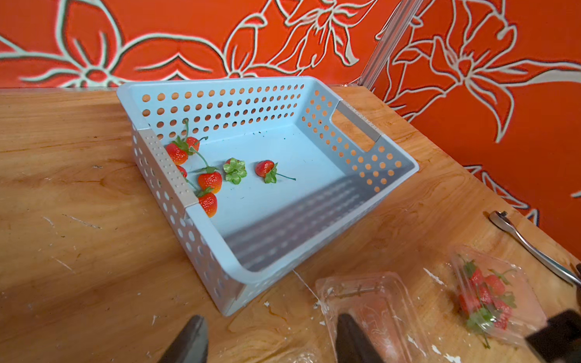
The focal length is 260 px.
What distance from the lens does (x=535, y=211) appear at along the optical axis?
61.1 centimetres

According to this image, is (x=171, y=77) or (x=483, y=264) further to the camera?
(x=171, y=77)

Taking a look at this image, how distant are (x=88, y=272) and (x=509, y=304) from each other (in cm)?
41.9

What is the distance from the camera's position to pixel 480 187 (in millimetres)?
579

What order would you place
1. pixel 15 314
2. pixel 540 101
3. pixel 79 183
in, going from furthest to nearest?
1. pixel 540 101
2. pixel 79 183
3. pixel 15 314

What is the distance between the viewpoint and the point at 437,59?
0.67 m

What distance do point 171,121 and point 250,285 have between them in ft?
0.67

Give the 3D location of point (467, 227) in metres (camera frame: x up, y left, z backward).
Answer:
(-0.070, -0.286, -0.450)

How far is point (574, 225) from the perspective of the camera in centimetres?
57.5

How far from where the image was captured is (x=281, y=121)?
42.3 cm

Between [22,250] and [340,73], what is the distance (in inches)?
27.55

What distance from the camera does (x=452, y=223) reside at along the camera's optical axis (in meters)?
0.44

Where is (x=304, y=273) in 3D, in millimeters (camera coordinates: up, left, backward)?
(-88, -13, -271)

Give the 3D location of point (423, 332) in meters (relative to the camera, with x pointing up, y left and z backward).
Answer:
(-0.145, -0.135, -0.281)

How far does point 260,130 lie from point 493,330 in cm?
35.5

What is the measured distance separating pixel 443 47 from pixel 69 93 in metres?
0.76

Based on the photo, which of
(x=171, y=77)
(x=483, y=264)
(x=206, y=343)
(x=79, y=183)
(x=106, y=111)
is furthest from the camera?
(x=171, y=77)

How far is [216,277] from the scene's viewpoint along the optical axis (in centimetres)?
19.0

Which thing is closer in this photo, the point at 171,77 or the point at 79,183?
the point at 79,183

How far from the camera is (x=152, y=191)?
25.6 cm

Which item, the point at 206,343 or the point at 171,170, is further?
the point at 171,170

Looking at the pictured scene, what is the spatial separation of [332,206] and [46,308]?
0.964 ft

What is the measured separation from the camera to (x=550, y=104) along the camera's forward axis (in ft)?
1.83
